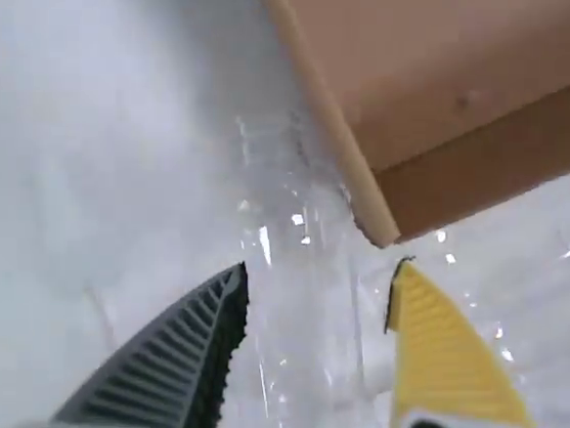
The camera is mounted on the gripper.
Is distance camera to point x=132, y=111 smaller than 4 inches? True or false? False.
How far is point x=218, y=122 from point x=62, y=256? Approximately 2.9 inches.
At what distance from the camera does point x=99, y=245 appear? Approximately 6.4 inches.
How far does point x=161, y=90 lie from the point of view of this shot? Approximately 5.9 inches.
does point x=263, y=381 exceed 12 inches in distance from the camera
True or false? False.
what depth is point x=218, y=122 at Approximately 6.0 inches.
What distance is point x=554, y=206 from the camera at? Approximately 6.2 inches.
